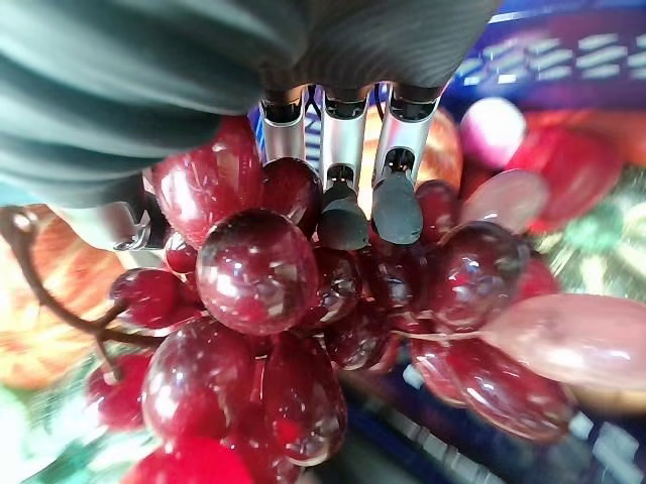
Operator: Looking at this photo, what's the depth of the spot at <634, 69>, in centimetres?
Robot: 18.1 centimetres
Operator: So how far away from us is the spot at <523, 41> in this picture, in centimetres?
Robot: 19.6 centimetres
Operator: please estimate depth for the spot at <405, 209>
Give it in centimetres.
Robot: 9.5 centimetres
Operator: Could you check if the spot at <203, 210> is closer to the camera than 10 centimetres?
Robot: Yep
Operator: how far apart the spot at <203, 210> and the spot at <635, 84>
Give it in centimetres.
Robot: 27.3 centimetres
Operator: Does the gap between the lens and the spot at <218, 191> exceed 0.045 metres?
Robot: Yep
